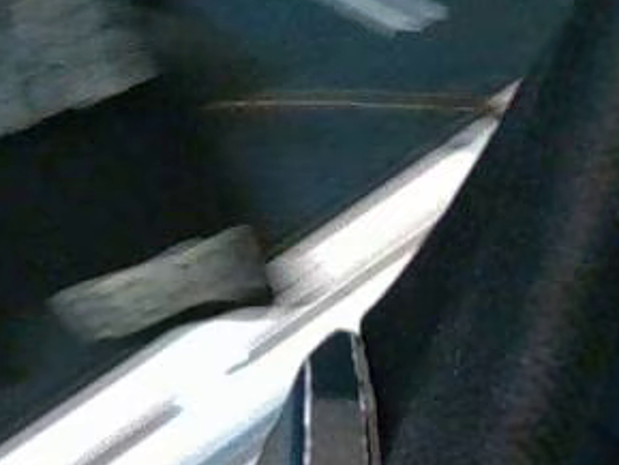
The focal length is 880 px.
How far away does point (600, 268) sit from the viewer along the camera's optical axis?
6.8 cm

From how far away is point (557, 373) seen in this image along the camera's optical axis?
6.6 cm

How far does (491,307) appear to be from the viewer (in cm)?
7.0

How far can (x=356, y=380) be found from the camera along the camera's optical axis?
89 mm

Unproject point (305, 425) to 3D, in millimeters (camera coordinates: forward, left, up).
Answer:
(83, 0, -18)

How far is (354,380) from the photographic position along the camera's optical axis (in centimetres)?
8.9

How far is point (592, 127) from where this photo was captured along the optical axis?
7.0 centimetres

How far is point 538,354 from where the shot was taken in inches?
2.59

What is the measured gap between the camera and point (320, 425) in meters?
0.08

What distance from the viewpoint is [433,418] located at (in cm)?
7.1

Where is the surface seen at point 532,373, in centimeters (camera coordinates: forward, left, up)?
(6.6, -1.7, -1.1)

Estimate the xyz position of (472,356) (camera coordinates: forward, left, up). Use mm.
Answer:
(69, -13, -10)
